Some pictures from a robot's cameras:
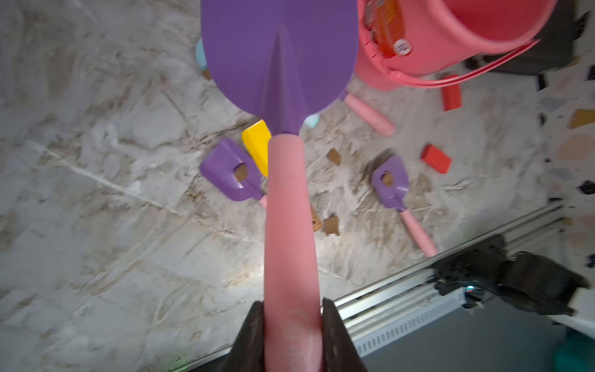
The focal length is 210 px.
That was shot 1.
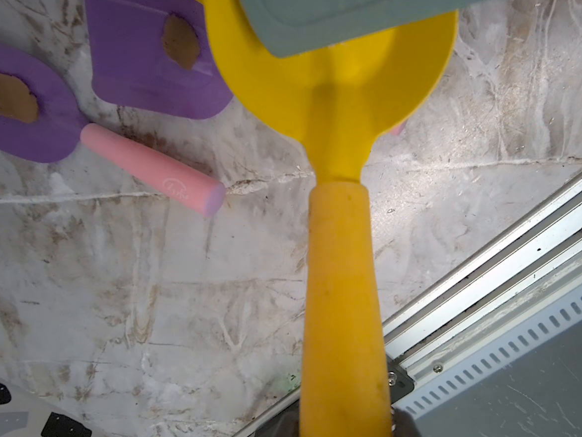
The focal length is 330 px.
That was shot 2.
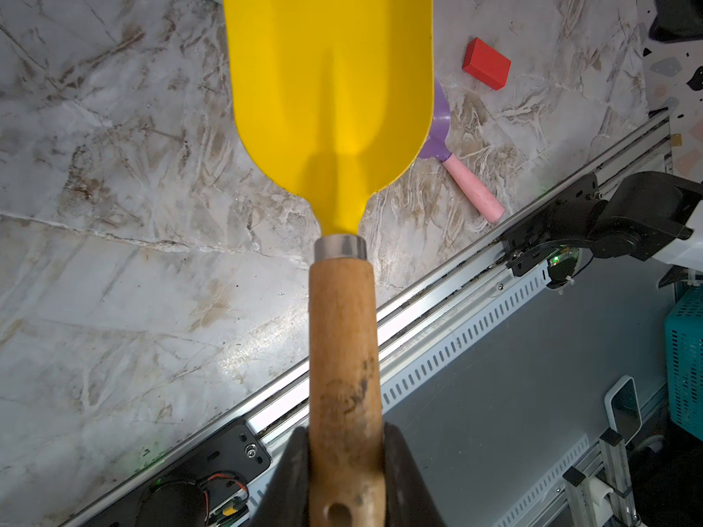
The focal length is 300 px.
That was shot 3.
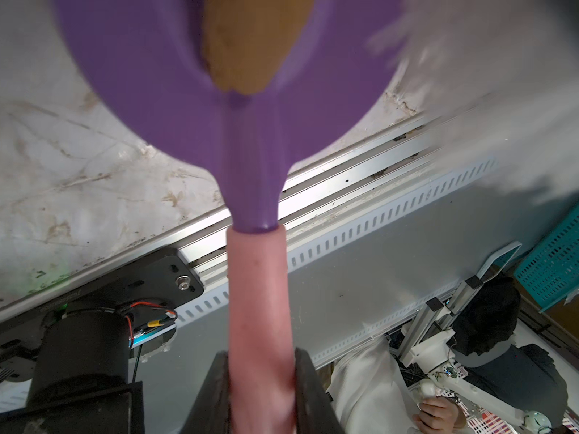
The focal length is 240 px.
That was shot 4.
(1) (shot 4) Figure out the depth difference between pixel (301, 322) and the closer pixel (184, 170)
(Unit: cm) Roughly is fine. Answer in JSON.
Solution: {"result_cm": 24}
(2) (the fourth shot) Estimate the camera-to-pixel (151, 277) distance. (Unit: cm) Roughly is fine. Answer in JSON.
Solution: {"result_cm": 20}
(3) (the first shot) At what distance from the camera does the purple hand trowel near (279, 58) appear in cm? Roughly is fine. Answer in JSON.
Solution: {"result_cm": 10}
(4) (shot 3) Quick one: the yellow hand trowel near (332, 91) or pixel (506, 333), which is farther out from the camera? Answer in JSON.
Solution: {"result": "pixel (506, 333)"}
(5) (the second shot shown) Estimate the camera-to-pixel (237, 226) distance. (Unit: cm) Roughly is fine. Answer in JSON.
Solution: {"result_cm": 29}
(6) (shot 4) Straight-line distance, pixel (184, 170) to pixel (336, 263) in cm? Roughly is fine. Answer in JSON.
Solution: {"result_cm": 24}
